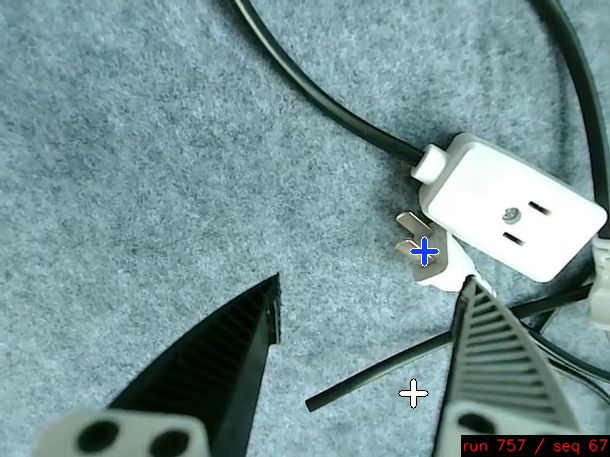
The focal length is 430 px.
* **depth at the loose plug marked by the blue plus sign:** 0.14m
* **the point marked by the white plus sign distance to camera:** 0.20m
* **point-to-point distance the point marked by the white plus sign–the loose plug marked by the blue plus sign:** 0.09m
